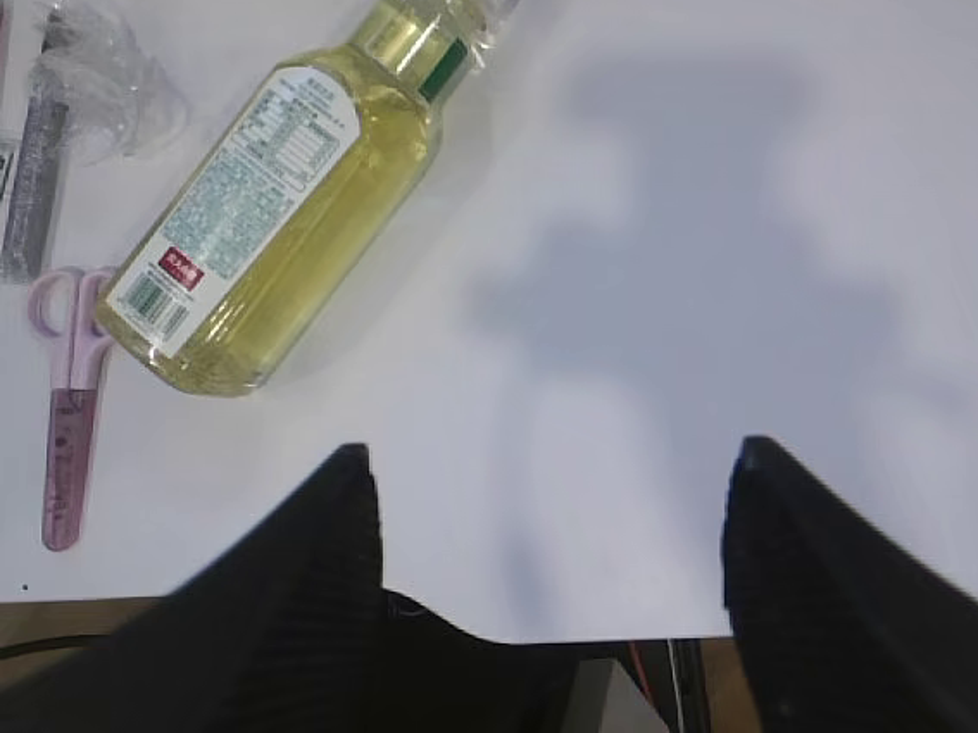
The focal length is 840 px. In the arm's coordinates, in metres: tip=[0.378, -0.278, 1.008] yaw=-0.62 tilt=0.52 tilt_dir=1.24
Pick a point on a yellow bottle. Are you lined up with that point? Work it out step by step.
Yellow bottle: pixel (247, 254)
Spot straight below the gripper: (626, 387)
Offset right in the image ≈ -0.136 m
Offset up in the image ≈ 0.053 m
Image right, in the arm's axes = (cos(yaw), sin(yaw)) = (cos(-0.62), sin(-0.62)) = (0.814, -0.581)
Image up, in the arm's axes = (-sin(yaw), cos(yaw)) = (0.581, 0.814)
Move = offset right · image right + offset up · image up = -0.136 · (0.814, -0.581) + 0.053 · (0.581, 0.814) = (-0.080, 0.122) m
New position = tip + move = (0.378, -0.278) + (-0.080, 0.122) = (0.298, -0.156) m
Length of the move = √((-0.080)² + 0.122²) = 0.146 m
Lined up (within 0.02 m)? 0.146 ≥ 0.02, so no
